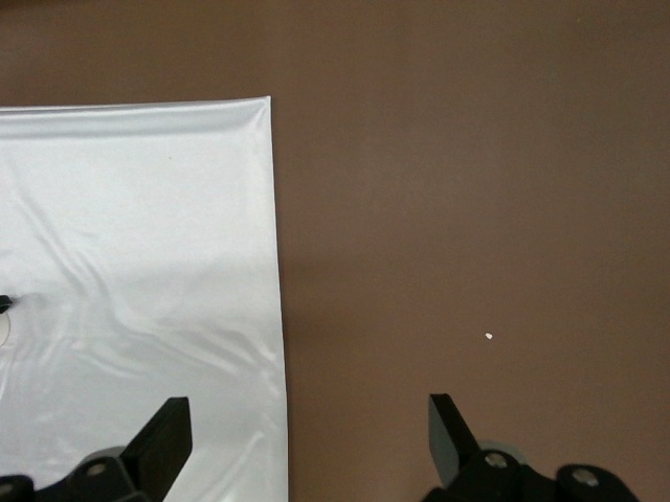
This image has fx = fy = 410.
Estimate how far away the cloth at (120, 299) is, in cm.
61.7
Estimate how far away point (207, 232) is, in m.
0.585
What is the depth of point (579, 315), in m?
0.583
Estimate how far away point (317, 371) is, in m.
0.600
